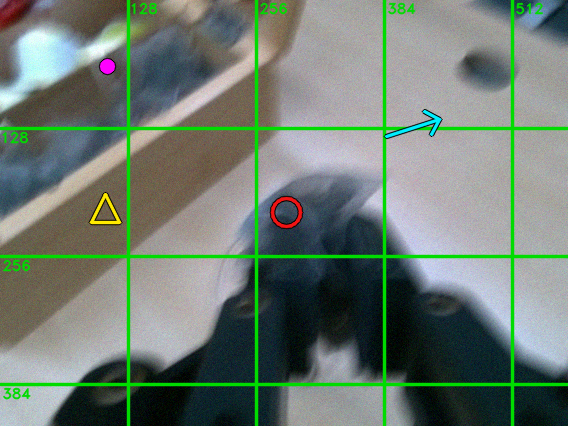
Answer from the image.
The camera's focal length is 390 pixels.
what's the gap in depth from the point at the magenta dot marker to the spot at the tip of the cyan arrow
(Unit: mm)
71 mm
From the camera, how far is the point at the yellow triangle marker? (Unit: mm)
217 mm
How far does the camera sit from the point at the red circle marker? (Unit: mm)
102 mm
